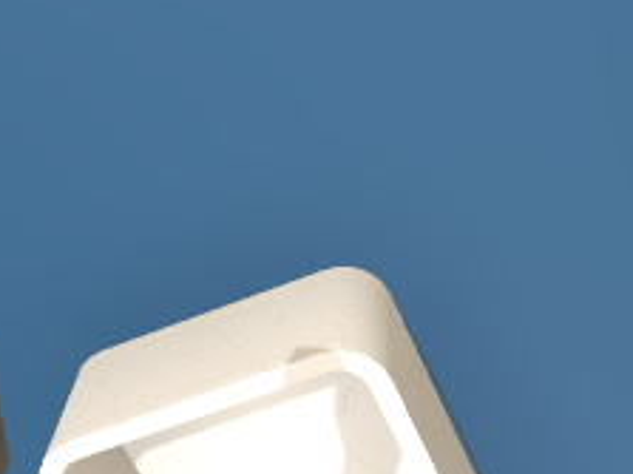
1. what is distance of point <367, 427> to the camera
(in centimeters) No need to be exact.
33 cm
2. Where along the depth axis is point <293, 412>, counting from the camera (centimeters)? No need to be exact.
33 cm
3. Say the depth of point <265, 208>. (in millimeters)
307 mm
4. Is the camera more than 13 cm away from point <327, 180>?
yes
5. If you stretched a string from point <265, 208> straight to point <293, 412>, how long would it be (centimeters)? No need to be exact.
6 cm
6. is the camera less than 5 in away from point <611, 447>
no
